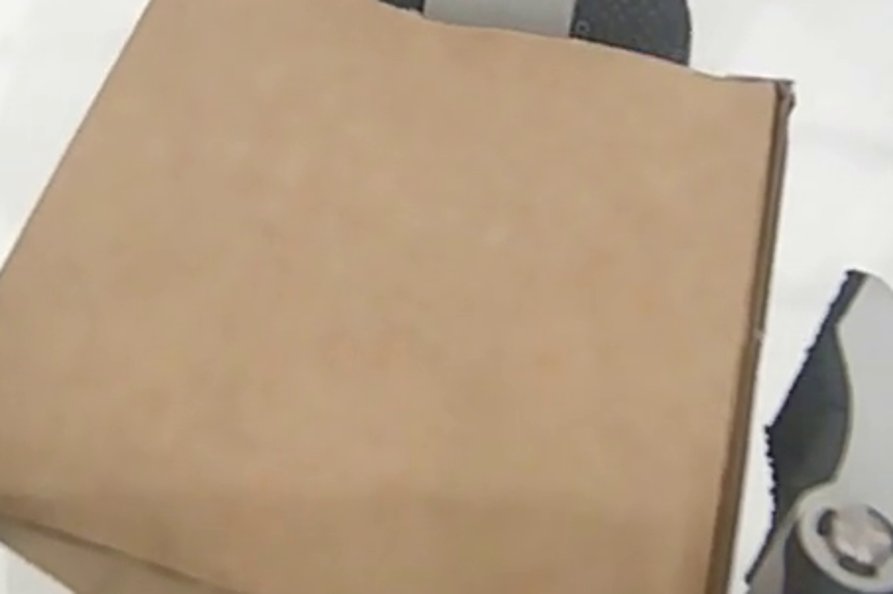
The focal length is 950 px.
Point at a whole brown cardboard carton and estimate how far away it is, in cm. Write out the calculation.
Position in the image: (360, 353)
Opposite edges: (66, 153), (738, 498)
Size in the image = √((738 - 66)² + (498 - 153)²) = 755 px
Physical size ≈ 8.1 cm
Depth = focal length · physical size / size in the image = 950 · 8.1 / 755 = 10.2 cm
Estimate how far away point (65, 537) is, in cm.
8.8
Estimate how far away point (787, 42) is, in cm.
22.7
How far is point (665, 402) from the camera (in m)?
0.095
